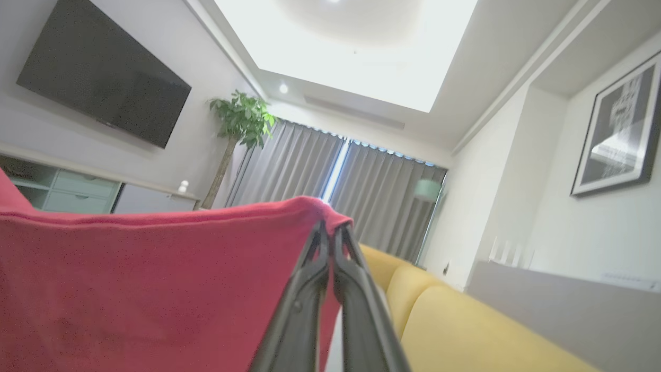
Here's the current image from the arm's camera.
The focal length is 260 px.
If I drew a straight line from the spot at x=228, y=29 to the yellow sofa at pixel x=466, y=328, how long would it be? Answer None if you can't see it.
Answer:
339 centimeters
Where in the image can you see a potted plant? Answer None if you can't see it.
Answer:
x=238, y=115
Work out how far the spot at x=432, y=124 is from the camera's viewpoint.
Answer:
323 centimeters
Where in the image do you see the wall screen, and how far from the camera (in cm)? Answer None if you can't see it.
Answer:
x=100, y=74, 194 centimeters
